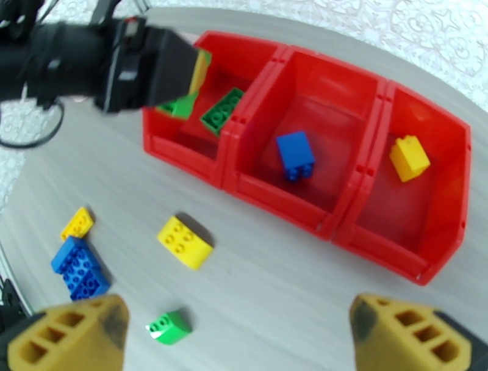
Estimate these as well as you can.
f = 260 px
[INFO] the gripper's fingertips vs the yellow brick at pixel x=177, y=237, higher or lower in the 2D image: Lower.
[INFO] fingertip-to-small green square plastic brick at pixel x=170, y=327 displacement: Left 3.0 inches, down 5.7 inches, forward 3.0 inches.
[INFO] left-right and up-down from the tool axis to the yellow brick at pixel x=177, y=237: Left 2.8 inches, down 3.4 inches.
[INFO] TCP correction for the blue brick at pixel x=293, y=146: Right 2.0 inches, up 0.1 inches.
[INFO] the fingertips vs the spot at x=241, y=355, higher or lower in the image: Higher.
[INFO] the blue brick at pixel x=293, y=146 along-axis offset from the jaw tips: 7.7 inches.
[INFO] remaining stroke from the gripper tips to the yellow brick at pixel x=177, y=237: 6.1 inches.
